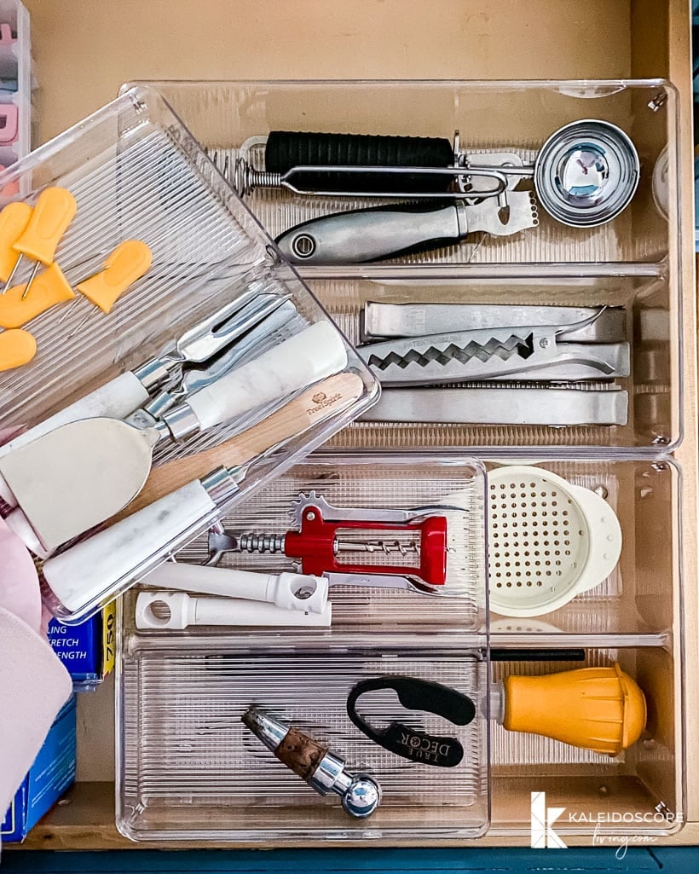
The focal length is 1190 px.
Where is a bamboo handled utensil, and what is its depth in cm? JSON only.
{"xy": [251, 438], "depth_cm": 57.7}
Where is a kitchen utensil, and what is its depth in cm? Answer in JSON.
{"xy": [439, 168], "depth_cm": 66.5}
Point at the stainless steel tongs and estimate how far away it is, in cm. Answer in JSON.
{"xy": [500, 354], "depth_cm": 67.1}
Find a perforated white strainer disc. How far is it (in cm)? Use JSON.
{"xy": [545, 540], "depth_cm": 68.9}
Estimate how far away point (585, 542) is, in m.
0.687
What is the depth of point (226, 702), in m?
0.644
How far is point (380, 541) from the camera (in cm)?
65.8
